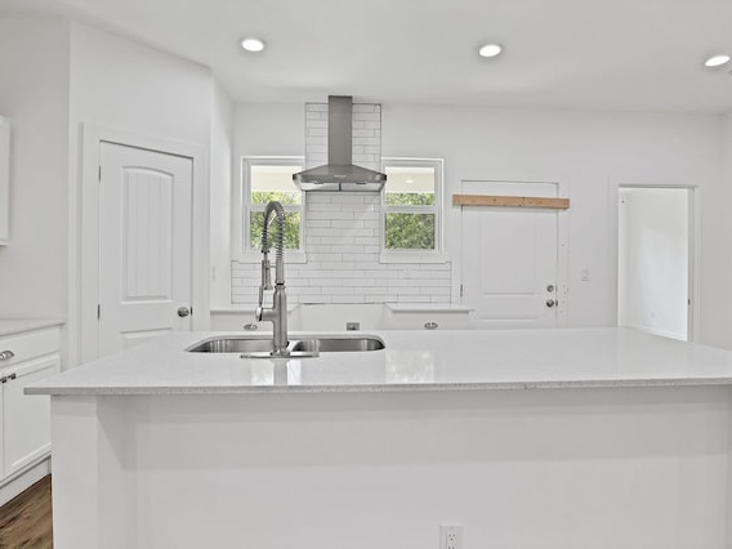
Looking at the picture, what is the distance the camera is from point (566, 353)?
1616 mm

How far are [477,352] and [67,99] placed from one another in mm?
2861

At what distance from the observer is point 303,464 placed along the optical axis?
1418 mm

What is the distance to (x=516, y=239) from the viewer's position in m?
4.34

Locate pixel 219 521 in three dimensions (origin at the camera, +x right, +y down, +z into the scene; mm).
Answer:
(-468, 790, 1400)

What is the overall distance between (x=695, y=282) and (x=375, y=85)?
3720 mm

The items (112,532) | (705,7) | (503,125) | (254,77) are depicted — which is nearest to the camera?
(112,532)

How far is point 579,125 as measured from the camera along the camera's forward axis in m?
4.34

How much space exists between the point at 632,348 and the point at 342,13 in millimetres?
2474

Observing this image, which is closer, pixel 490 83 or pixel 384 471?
pixel 384 471

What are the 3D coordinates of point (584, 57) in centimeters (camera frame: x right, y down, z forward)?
(164, -163, 328)

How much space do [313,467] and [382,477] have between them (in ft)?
0.74

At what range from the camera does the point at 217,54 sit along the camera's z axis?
3227 millimetres

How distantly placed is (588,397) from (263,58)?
313 centimetres

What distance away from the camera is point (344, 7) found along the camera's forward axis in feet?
8.73

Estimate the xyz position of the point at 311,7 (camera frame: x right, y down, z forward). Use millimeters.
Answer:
(-333, -1628, 2663)

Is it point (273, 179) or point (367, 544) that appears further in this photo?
point (273, 179)

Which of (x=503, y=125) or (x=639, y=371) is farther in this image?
(x=503, y=125)

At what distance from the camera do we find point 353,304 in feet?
13.4

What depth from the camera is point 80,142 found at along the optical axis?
276 cm

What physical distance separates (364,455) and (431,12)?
260cm

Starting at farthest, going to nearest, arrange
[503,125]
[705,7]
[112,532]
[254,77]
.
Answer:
[503,125] > [254,77] > [705,7] > [112,532]

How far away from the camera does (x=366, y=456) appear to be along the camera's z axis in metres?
1.43
